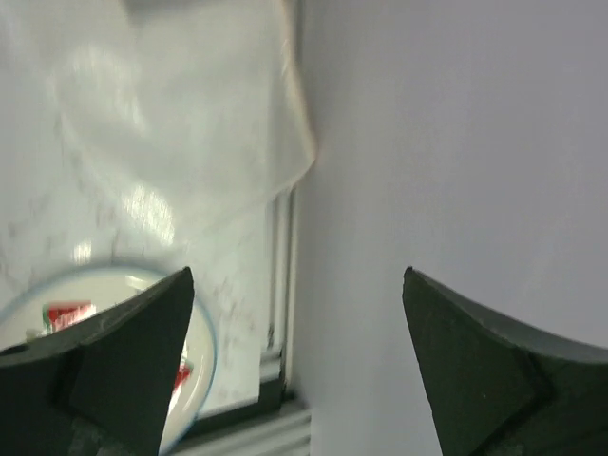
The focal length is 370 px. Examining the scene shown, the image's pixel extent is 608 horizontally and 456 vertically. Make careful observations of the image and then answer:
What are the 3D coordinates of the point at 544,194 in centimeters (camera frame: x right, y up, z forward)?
(17.0, 2.4, 25.7)

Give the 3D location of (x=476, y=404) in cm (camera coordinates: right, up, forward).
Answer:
(4.1, -4.2, 8.7)

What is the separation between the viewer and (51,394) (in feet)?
0.213

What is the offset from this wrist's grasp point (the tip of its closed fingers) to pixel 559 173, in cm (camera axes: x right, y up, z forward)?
(17.6, 5.8, 10.1)

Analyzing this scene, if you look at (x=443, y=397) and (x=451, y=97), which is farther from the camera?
(x=451, y=97)

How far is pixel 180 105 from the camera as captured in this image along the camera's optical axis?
0.360 m

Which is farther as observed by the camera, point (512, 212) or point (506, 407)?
point (512, 212)

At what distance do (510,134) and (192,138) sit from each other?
0.284 m

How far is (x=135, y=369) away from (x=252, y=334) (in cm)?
35.3

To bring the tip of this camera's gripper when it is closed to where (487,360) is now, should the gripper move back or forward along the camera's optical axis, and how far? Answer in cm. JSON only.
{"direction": "back", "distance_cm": 6.7}

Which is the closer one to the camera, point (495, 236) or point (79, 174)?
point (495, 236)

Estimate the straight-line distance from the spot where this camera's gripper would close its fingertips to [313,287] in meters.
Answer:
0.347

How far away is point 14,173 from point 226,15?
0.772ft

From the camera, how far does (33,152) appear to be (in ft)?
0.997

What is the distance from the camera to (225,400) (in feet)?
1.404

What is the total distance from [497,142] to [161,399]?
0.285 metres

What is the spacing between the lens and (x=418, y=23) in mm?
342

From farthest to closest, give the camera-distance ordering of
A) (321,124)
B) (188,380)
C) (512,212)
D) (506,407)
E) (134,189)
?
(321,124), (188,380), (134,189), (512,212), (506,407)

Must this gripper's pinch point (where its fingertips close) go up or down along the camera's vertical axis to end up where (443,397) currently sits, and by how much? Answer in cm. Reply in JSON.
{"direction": "down", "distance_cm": 2.9}

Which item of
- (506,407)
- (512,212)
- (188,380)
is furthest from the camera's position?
(188,380)

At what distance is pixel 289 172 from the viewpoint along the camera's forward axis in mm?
443

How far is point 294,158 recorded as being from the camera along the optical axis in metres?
0.447

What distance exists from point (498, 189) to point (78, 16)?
36.9 cm

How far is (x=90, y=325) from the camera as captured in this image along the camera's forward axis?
0.299 ft

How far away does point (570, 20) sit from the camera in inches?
9.54

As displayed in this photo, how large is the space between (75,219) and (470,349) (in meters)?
0.339

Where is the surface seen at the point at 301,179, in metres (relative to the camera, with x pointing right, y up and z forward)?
(-0.001, 0.062, 0.468)
